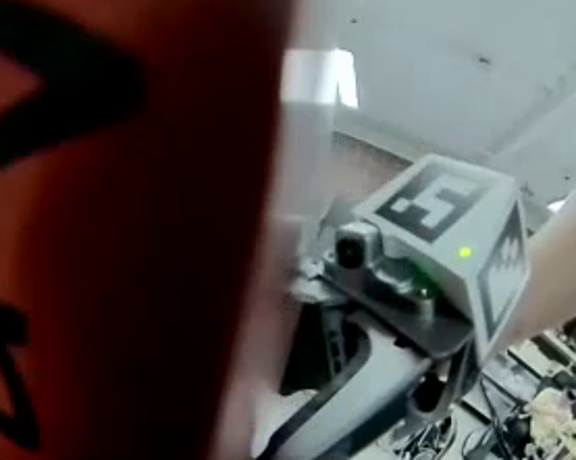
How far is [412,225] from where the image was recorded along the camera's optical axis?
7.06 inches

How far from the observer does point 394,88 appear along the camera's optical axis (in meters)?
3.875

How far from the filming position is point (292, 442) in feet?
0.391

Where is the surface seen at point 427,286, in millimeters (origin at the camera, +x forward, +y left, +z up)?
(168, -71, -25)

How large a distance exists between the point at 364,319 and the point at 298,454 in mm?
81

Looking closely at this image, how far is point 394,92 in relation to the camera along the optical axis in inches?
154.89

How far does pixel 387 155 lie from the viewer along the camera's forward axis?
16.938 feet

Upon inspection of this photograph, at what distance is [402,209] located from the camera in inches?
7.61

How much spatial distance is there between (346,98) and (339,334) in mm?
4310

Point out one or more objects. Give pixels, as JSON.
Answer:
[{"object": "red cover", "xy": [86, 165]}]

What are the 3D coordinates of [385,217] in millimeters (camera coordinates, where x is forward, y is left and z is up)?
(195, -55, 8)

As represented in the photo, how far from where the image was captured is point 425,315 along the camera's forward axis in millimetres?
164

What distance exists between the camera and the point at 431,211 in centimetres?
17.9
